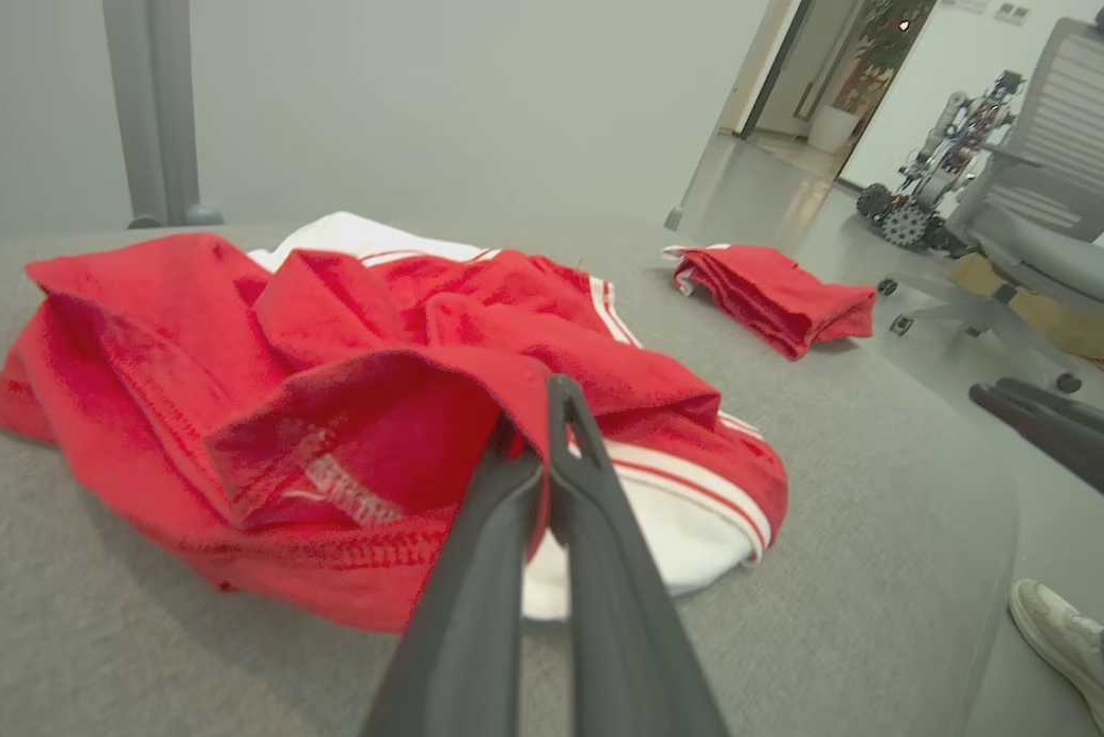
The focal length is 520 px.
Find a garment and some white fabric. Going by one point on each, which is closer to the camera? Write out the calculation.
Garment: at (798, 311), depth ≈ 37.9 cm
White fabric: at (699, 537), depth ≈ 19.7 cm
Comparison: 19.7 < 37.9
Answer: white fabric
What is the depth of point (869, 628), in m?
0.222
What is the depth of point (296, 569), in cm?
13.1
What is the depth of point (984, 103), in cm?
223.4
